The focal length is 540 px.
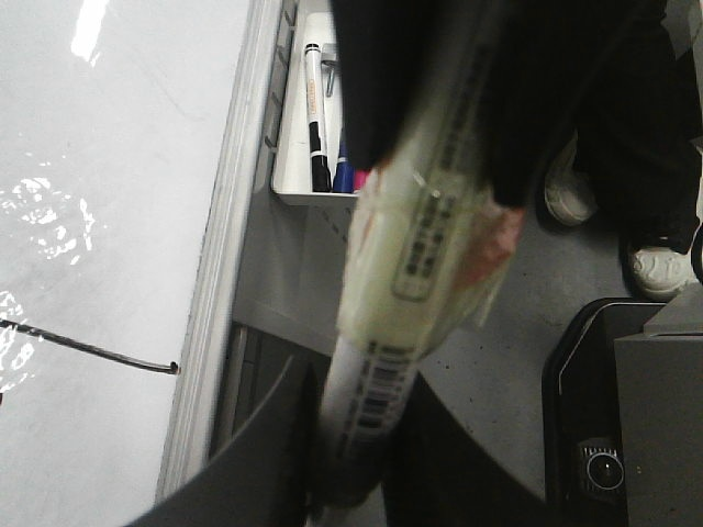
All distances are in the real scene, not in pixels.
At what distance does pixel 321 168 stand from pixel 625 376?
1.844 feet

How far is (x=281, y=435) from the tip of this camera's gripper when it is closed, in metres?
0.037

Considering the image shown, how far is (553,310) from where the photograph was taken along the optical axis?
3.349 feet

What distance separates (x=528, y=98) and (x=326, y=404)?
0.059 m

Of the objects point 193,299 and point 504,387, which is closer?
point 193,299

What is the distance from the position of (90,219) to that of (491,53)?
0.223m

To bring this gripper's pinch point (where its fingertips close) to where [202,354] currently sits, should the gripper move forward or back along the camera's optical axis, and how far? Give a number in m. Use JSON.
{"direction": "forward", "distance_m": 0.143}

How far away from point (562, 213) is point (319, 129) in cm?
68.4

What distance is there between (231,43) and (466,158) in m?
0.263

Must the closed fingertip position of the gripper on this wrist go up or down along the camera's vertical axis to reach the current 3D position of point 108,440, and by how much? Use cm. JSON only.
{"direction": "down", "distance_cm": 5.1}

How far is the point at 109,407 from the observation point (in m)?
0.234

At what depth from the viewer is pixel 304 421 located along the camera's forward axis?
0.088 metres

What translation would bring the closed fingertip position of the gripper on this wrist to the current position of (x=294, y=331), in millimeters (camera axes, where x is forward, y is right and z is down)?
(356, -50, 45)

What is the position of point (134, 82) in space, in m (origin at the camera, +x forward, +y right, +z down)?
(0.264, -0.105, -0.077)

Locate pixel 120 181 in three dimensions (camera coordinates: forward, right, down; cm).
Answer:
(25.2, -10.7, -2.8)

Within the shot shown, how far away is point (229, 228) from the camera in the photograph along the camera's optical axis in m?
0.277

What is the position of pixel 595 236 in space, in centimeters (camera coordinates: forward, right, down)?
(103.9, 46.4, -1.0)

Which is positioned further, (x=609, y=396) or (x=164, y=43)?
(x=609, y=396)

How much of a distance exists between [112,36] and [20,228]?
0.102 meters

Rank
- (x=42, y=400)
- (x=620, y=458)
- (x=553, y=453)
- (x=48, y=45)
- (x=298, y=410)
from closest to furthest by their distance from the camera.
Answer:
(x=298, y=410) → (x=42, y=400) → (x=48, y=45) → (x=620, y=458) → (x=553, y=453)

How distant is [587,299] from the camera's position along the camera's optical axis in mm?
1010

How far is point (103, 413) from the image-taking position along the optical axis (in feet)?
0.761

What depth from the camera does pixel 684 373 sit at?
61.7 centimetres

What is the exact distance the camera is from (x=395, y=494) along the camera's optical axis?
9.3cm

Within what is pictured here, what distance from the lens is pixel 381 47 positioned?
0.216 feet

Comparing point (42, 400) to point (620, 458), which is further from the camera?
point (620, 458)

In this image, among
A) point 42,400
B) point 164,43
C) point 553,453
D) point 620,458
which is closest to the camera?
point 42,400
